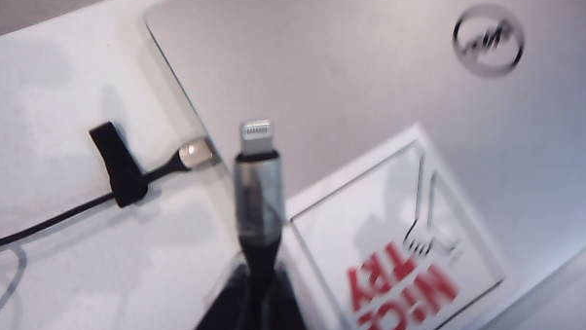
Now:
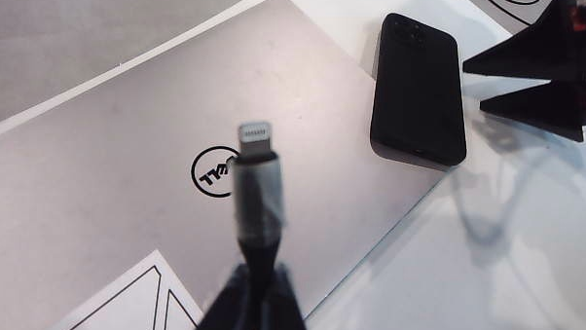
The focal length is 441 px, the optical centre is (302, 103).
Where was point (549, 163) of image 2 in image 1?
out of view
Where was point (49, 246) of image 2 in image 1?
[298, 104]
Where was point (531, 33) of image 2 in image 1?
out of view
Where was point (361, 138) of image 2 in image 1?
out of view
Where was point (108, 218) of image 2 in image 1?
[359, 82]
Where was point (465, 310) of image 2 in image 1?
out of view
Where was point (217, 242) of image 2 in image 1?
[487, 129]
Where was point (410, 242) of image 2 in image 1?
out of view
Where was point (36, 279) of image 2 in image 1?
[287, 138]
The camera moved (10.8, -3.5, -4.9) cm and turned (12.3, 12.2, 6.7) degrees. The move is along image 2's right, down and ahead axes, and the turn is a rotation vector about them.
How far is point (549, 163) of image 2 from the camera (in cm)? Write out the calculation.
In image 1: out of view, so can't triangulate
Depth by eye ≈ 40.6 cm
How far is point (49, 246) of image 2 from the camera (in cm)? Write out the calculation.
In image 1: (298, 104)
Lens distortion: small
Corrected for the turn = (298, 104) rotated by (-12.3, -12.2, -6.7) degrees = (207, 208)
Disparity in x = 207 − 49 = 158 px
Pixels from centre = 207 − 302 = -95 px
Depth = (focal length × move right − pixels from centre × move ahead) / disparity = (441 × 10.8 − (-95) × (-4.9)) / 158 = (4762.8 − 465.5) / 158 = 4297.3 / 158 = 27.2 cm
